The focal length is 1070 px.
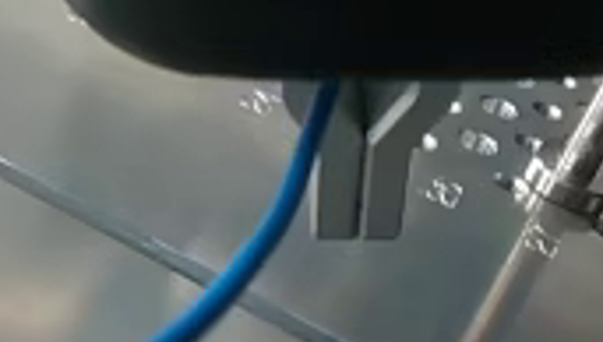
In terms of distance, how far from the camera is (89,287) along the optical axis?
0.497ft

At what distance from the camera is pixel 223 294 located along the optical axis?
0.160 meters

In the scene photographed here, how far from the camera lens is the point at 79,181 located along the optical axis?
6.74 inches

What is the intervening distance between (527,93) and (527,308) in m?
0.083

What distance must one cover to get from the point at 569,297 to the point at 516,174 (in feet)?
0.123

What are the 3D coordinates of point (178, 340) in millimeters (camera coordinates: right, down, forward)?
(-17, 24, 149)

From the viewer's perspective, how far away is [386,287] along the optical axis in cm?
17.4

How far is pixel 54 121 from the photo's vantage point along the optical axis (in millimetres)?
183

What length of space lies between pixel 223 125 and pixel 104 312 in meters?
0.059

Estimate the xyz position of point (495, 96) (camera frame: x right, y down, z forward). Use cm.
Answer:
(4.4, -1.7, 24.5)

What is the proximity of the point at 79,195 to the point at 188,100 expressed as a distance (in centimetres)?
4.0

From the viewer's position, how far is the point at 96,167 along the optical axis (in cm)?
17.6

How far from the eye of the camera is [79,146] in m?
0.179

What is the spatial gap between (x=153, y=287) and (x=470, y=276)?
5.7cm

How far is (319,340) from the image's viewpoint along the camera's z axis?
15.9 cm

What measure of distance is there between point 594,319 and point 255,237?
6.2 cm

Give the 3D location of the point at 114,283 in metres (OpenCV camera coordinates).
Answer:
(-0.027, 0.016, 0.154)

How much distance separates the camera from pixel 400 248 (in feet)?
0.602

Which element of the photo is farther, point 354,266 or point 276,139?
point 276,139
